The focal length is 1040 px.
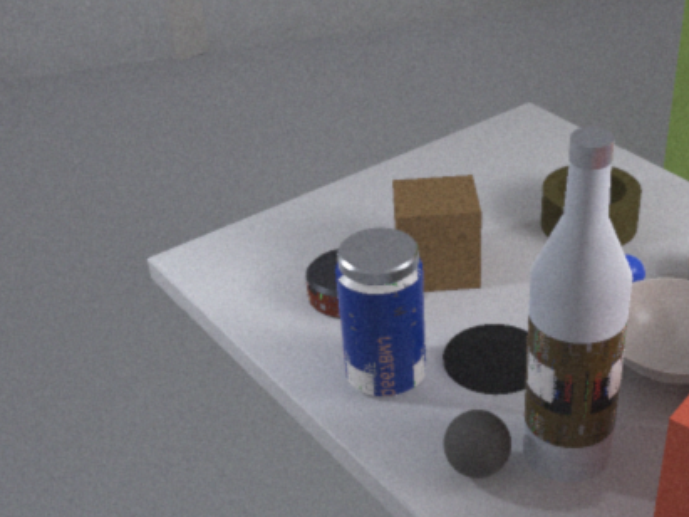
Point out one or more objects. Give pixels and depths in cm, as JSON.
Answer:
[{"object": "bottle", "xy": [577, 324], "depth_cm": 74.8}, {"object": "coaster", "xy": [488, 358], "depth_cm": 97.4}, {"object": "jar", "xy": [381, 311], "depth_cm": 88.3}, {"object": "ball", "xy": [476, 443], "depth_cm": 82.1}]

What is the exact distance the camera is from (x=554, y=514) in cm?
81.5

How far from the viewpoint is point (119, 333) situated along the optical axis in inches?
88.74

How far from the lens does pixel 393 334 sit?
35.40 inches

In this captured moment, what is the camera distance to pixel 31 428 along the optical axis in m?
2.027
